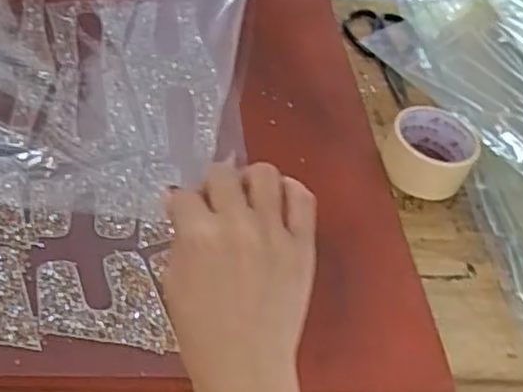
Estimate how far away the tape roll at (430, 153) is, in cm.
74.2
